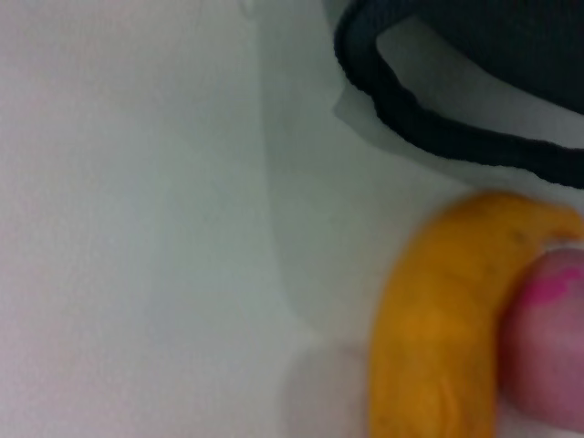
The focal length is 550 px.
Can you tell how far the surface at [334, 145] is from the camera?
(A) 43.9 centimeters
(B) 22.5 centimeters
(B) 22.5 centimeters
How far does the surface at [155, 340] lie from the point of view of this shot?
(A) 34.5 centimeters
(B) 18.8 centimeters
(C) 63.0 centimeters
(B) 18.8 centimeters
how far the surface at [155, 340] from the surface at [54, 205]
(A) 3.0 centimeters
(B) 5.7 centimeters
(B) 5.7 centimeters
Please verify whether the lens is less than 29 centimeters from the surface at [138, 327].
(A) No
(B) Yes
(B) Yes
Say the depth of the surface at [148, 65].
(A) 6.7 centimeters
(B) 11.8 centimeters
(C) 36.6 centimeters
(D) 20.8 centimeters
(D) 20.8 centimeters
Tell me the distance between the camera and the surface at [109, 109].
(A) 20.0 centimeters
(B) 12.1 centimeters
(A) 20.0 centimeters
So is the surface at [54, 205] further from the camera than 10 centimeters, would you say?
(A) No
(B) Yes
(B) Yes
How far off is the surface at [135, 286] from whoever took this picture?
(A) 32.7 centimeters
(B) 11.1 centimeters
(C) 19.0 centimeters
(C) 19.0 centimeters
